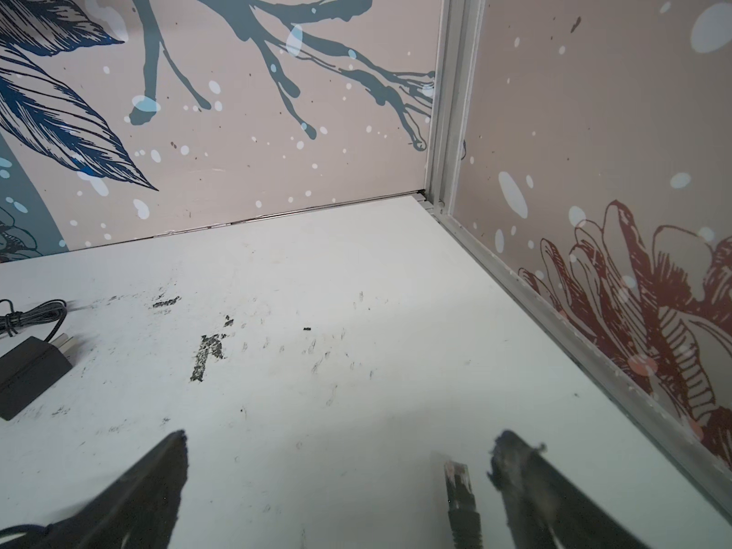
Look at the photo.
Query: For this image, determine the depth of the spot at 207,273. Answer in millimeters.
Result: 341
Query: So how far away from us is the spot at 578,466 in this picture? Answer in millimeters.
Result: 196
Query: Of the spot at 127,238 and the spot at 704,416, is the latter farther from the camera?
Result: no
Query: Can you tell if the spot at 326,434 is more than 500 mm away from the camera?
Result: no
Query: Find out if the spot at 65,86 is farther than 100 mm from the camera
Result: yes
